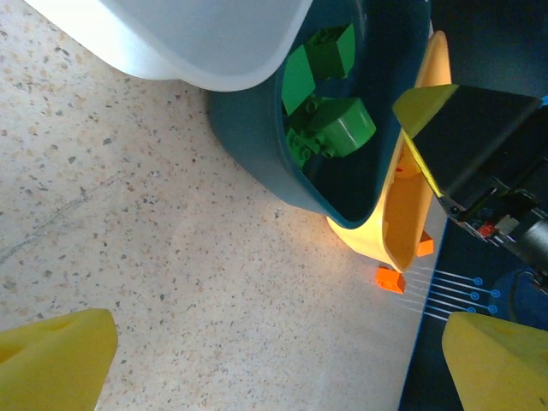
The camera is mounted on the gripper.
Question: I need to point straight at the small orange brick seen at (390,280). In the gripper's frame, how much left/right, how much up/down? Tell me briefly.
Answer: Shift 16.4 centimeters right and 24.6 centimeters down.

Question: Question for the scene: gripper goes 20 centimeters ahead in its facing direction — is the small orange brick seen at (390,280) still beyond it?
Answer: yes

